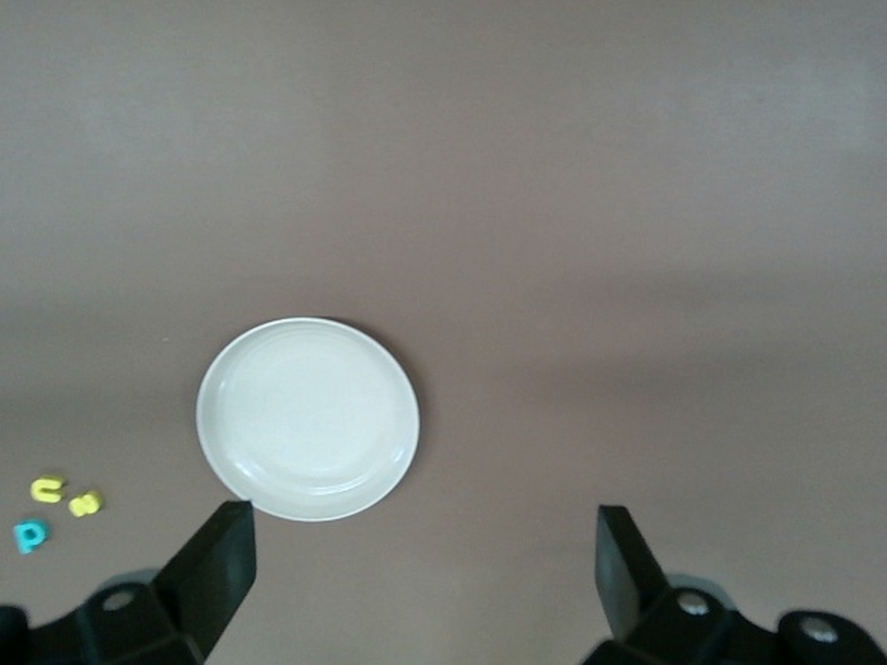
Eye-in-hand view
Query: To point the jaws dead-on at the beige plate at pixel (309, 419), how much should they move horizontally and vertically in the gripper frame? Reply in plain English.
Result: The sideways and vertical offset from the gripper's axis to the beige plate at pixel (309, 419) is 13.6cm to the left and 9.1cm down.
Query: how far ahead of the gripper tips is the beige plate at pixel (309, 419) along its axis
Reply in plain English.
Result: Still 37.9cm.
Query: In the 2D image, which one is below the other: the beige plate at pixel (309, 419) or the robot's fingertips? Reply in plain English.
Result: In the 2D image, the robot's fingertips are below the beige plate at pixel (309, 419).
